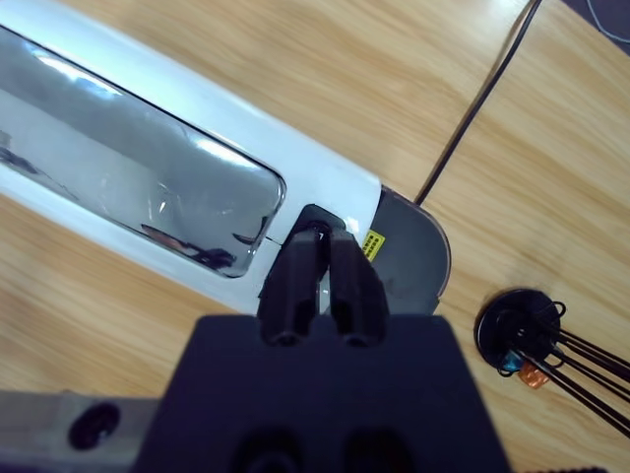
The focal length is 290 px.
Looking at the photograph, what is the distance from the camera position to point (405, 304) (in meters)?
0.18

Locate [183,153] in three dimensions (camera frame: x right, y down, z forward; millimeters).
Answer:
(-56, -39, 117)

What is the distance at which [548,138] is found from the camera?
33.9 centimetres

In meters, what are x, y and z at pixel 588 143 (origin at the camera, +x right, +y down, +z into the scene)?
(0.318, -0.127, 0.342)

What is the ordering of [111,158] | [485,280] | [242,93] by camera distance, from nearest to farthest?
1. [111,158]
2. [242,93]
3. [485,280]

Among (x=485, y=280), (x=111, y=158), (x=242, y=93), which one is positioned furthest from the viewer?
(x=485, y=280)

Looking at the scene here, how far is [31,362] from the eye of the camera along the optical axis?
1.145 feet

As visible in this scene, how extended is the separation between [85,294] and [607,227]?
0.64 m

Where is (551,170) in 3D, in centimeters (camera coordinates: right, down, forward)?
(27.3, -9.4, 34.6)

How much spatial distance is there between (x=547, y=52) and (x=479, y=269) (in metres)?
0.26

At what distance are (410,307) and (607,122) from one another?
37.7 centimetres

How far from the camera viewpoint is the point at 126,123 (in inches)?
4.52

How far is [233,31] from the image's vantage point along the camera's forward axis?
12.05 inches

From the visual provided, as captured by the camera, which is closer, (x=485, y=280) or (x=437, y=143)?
(x=437, y=143)

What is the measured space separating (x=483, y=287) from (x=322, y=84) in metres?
0.31

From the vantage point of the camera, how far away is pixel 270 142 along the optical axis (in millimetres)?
125

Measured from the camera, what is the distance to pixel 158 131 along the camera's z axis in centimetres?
11.6

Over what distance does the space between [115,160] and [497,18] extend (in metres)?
0.41

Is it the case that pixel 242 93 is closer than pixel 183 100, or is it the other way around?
pixel 183 100

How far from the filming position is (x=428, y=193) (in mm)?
343

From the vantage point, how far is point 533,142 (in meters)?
0.34

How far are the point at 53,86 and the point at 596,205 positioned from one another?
0.51m

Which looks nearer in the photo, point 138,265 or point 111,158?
point 111,158
